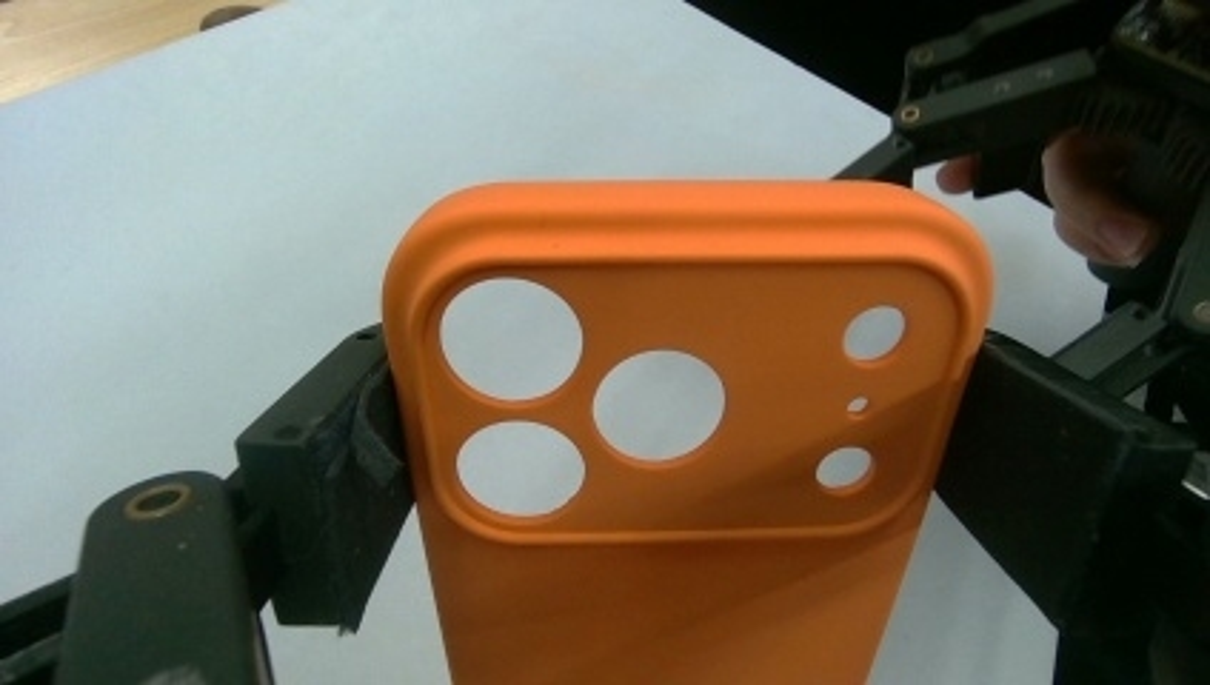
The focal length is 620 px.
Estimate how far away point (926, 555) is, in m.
0.26
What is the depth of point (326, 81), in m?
0.33
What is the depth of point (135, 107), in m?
0.29
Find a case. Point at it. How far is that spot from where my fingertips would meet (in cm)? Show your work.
Where the fingertips would meet: at (659, 353), depth ≈ 11.2 cm
Case: at (686, 569), depth ≈ 8.4 cm
Ahead = object depth - fingertip depth = 8.4 - 11.2 = -2.8 cm
Right of the fingertips ≈ 0.1 cm
Down from the fingertips ≈ 2.9 cm
Total distance = √(ahead² + right² + down²) = √((-2.8)² + 0.1² + 2.9²) = 4.0 cm
